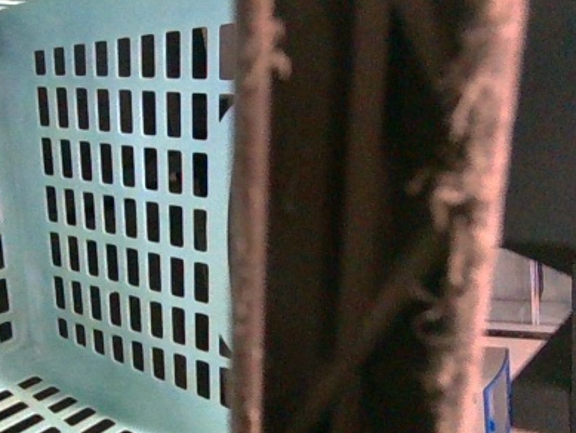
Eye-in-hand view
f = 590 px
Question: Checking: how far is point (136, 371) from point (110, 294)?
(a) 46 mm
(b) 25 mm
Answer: a

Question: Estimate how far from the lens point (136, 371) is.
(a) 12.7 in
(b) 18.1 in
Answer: a

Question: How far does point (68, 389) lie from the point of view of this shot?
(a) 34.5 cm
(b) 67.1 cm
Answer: a

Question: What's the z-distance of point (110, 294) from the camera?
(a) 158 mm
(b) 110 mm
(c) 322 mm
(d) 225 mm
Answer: c

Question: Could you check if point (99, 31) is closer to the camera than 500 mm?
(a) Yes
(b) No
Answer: a

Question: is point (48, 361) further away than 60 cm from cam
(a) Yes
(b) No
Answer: b

